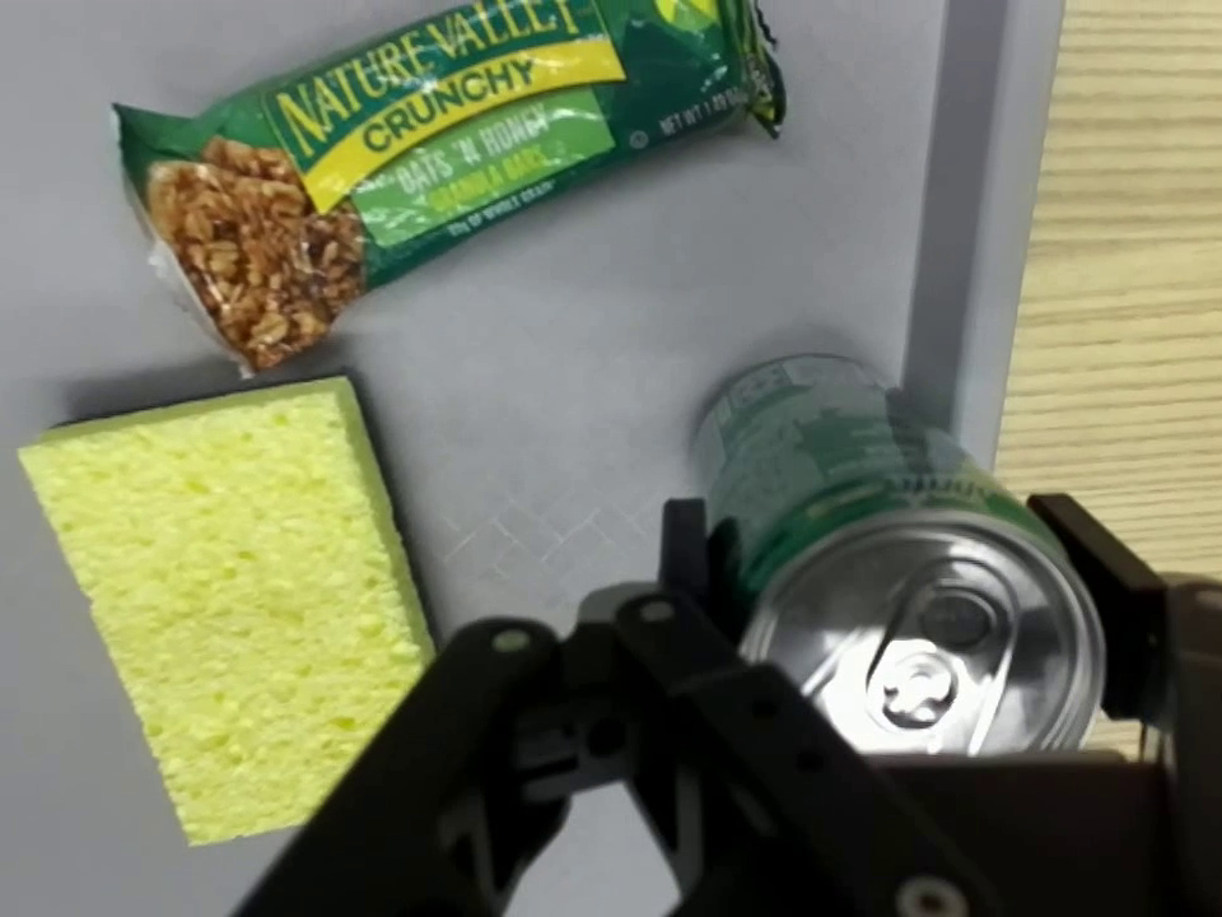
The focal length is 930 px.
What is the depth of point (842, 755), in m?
0.085
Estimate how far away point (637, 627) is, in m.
0.117
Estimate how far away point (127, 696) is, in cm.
24.3
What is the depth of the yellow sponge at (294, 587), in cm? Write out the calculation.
Real size ≈ 7.3 cm
Edges: (106, 650), (405, 550)
Size in the image = √((405 - 106)² + (650 - 550)²) = 315 px
Depth = focal length × real size / size in the image = 930 × 7.3 / 315 = 21.6 cm
